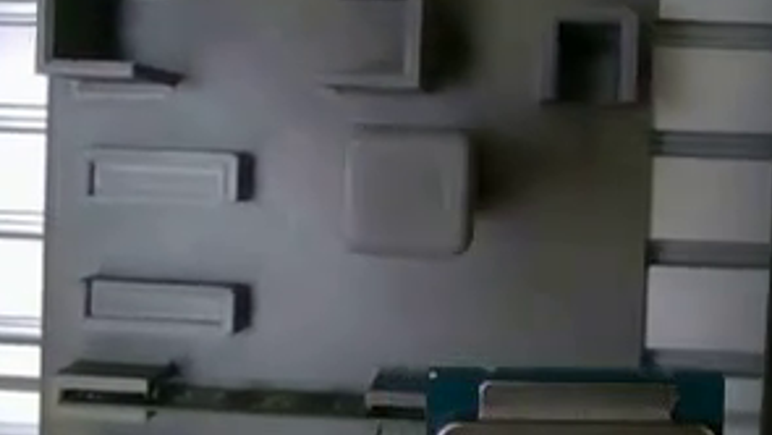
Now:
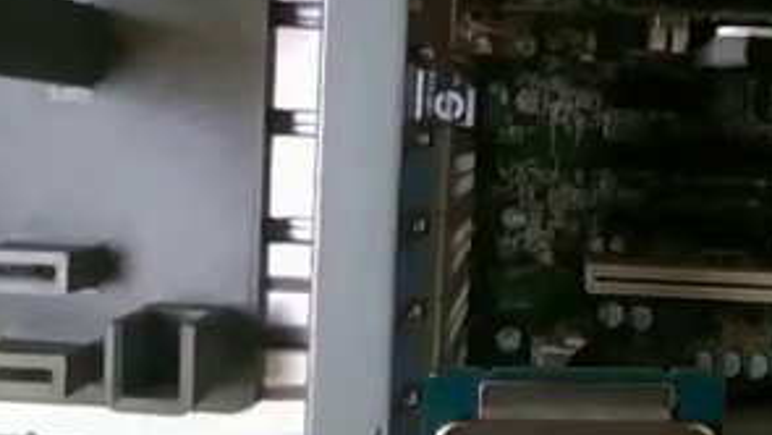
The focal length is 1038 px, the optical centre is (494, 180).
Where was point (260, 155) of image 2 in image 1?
[640, 286]
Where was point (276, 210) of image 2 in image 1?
[649, 341]
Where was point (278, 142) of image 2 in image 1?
[653, 272]
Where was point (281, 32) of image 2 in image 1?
[656, 161]
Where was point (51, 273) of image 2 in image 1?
hidden
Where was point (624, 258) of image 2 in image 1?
out of view
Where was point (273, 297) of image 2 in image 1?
hidden
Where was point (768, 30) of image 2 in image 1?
out of view
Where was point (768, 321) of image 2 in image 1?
out of view
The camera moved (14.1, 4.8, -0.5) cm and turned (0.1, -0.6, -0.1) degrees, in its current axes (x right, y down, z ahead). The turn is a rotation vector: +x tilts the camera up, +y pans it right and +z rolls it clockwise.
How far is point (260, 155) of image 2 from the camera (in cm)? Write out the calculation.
In image 1: (640, 286)
Lens distortion: small
Without the rotation = (640, 286) rotated by (-0.1, 0.6, 0.1) degrees = (651, 288)
Disparity in x = 651 − 260 = 391 px
Pixels from centre = 651 − 494 = 157 px
Depth = (focal length × move right − pixels from centre × move ahead) ÷ disparity = (1038 × 14.1 − 157 × (-0.5)) ÷ 391 = (14635.8 − (-78.5)) ÷ 391 = 14714.3 ÷ 391 = 37.6 cm
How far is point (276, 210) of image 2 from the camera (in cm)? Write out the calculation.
In image 1: (649, 341)
Lens distortion: small
Without the rotation = (649, 341) rotated by (-0.1, 0.6, 0.1) degrees = (660, 343)
Disparity in x = 660 − 276 = 384 px
Pixels from centre = 660 − 494 = 166 px
Depth = (focal length × move right − pixels from centre × move ahead) ÷ disparity = (1038 × 14.1 − 166 × (-0.5)) ÷ 384 = (14635.8 − (-83)) ÷ 384 = 14718.8 ÷ 384 = 38.3 cm
